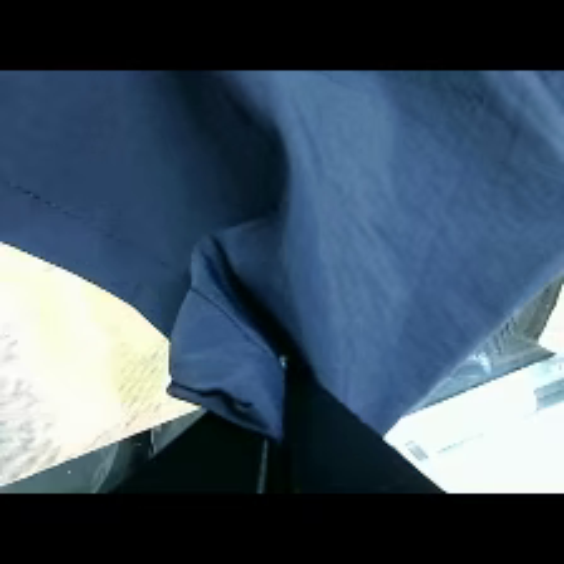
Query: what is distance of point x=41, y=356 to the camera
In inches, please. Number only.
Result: 9.3
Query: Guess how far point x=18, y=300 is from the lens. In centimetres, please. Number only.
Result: 22.8
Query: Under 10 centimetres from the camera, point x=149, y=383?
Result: no
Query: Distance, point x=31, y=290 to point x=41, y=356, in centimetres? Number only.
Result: 2.6
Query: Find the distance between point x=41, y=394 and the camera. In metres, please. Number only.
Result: 0.239
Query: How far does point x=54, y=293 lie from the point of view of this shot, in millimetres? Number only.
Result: 230
